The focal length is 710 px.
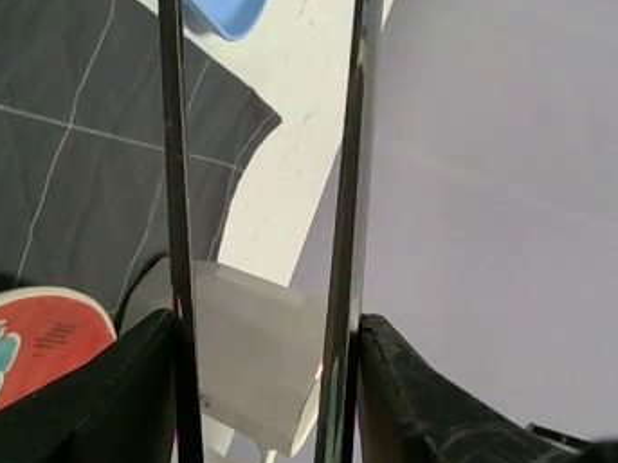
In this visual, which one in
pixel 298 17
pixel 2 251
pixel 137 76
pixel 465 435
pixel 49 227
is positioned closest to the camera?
pixel 465 435

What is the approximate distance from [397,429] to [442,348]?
72.4cm

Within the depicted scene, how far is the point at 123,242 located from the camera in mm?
344

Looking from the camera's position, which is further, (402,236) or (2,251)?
(402,236)

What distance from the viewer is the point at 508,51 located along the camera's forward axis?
2.565ft

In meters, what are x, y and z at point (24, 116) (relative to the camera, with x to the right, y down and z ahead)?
(-0.097, -0.039, 0.240)

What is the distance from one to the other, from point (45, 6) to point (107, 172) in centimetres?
9.0

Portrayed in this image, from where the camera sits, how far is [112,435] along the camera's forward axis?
0.314 feet

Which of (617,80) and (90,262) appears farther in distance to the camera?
(617,80)

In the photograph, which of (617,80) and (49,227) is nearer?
(49,227)

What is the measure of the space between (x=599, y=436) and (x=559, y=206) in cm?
25.2

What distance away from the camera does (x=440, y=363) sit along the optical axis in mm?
792

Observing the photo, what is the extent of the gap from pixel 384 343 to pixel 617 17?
755 millimetres

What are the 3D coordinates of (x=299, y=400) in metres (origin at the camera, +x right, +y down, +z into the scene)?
(-0.004, 0.082, 0.341)

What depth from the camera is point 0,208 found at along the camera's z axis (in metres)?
0.246

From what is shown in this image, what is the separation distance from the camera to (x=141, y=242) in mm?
364

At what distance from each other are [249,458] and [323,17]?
31.9 cm

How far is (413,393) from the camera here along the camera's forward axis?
9.7 centimetres

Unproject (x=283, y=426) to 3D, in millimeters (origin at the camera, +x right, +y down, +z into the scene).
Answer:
(-12, 96, 346)

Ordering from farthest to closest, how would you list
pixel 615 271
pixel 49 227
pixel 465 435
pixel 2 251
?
pixel 615 271 > pixel 49 227 > pixel 2 251 > pixel 465 435

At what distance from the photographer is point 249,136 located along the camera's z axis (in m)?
0.446

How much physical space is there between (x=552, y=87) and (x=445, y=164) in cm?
14.0

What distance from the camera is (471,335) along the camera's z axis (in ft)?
2.581
